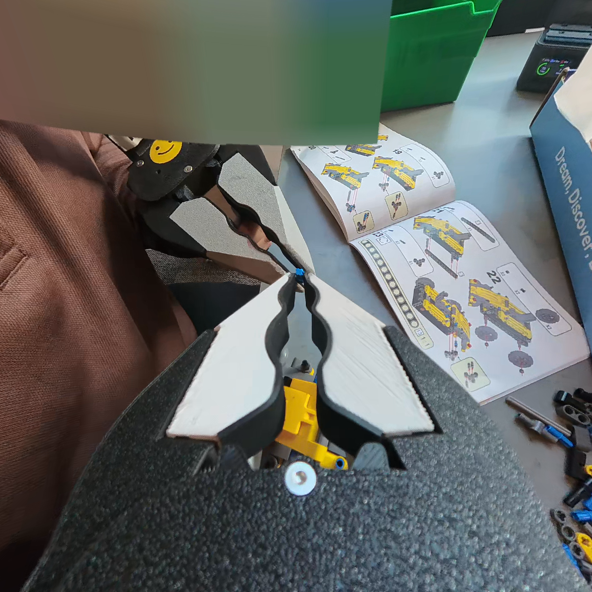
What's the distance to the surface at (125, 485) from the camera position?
5.4 cm.
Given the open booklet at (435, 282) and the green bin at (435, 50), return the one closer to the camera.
The open booklet.
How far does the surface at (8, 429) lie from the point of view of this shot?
12.2 cm.
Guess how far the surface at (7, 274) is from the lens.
13.2 cm.
